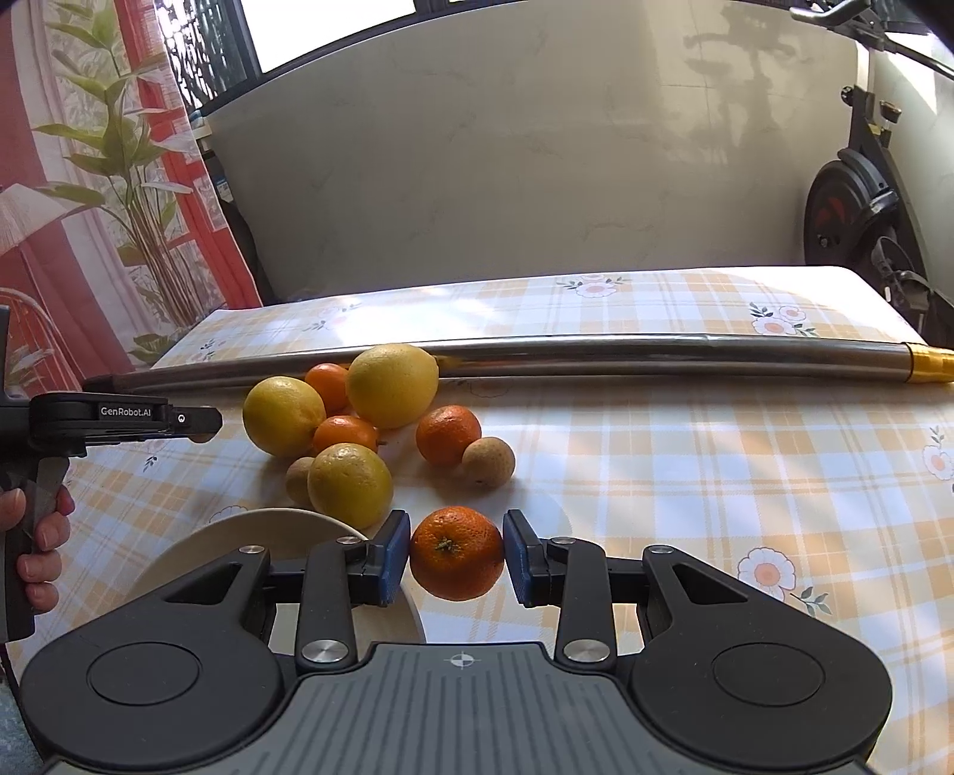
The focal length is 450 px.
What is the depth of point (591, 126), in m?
1.064
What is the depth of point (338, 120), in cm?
122.1
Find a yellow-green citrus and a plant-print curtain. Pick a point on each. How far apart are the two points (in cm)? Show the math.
Yellow-green citrus: at (350, 487), depth ≈ 22.2 cm
Plant-print curtain: at (118, 178), depth ≈ 64.1 cm
Difference in the image plane ≈ 86.3 cm
Depth difference = 64.1 − 22.2 = 41.9 cm
Distance = √(difference in the image plane² + depth difference²) = √(86.3² + 41.9²) = 95.9 cm
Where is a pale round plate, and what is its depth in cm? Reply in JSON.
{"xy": [280, 524], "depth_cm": 22.5}
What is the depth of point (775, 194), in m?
0.987
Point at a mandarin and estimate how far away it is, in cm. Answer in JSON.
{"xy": [449, 436], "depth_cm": 24.9}
